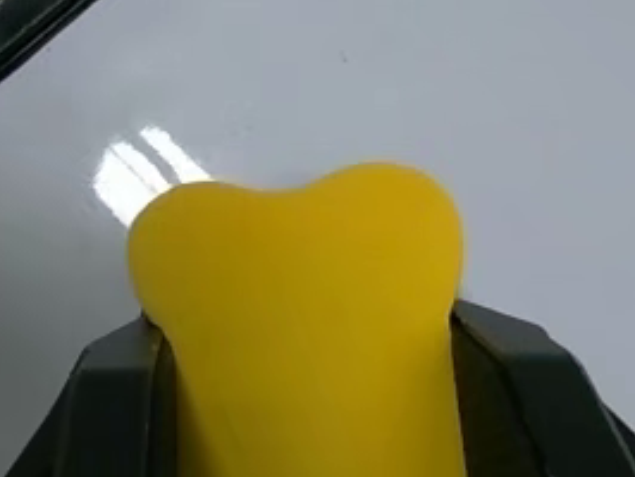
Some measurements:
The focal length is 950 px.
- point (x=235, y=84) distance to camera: 12 centimetres
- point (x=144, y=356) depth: 9 centimetres
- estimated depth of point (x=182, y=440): 9 centimetres
